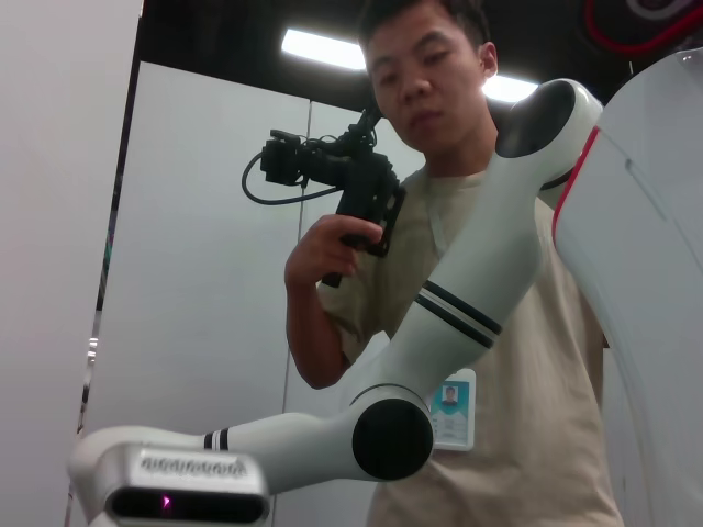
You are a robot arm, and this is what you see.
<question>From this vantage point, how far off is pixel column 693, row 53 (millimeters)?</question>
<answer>304 mm.</answer>
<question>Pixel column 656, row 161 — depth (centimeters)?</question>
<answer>32.8 cm.</answer>
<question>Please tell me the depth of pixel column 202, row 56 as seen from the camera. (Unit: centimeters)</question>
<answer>338.0 cm.</answer>
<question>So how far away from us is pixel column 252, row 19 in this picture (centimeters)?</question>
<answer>323.6 cm.</answer>
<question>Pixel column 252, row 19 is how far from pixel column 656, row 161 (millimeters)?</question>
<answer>3178 mm.</answer>
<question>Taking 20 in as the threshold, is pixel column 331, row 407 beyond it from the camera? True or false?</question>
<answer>True.</answer>
